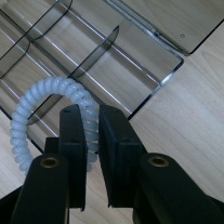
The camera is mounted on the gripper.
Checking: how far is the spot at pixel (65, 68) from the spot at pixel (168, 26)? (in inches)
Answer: Just about 4.2 inches.
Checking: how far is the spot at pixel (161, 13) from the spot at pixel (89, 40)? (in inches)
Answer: Just about 3.0 inches.
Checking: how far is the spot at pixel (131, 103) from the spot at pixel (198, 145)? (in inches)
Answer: Just about 2.7 inches.
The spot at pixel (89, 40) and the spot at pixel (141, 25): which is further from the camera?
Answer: It's the spot at pixel (89, 40).
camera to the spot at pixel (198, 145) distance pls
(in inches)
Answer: About 8.7 inches.
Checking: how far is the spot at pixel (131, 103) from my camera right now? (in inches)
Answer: Depth: 8.8 inches.
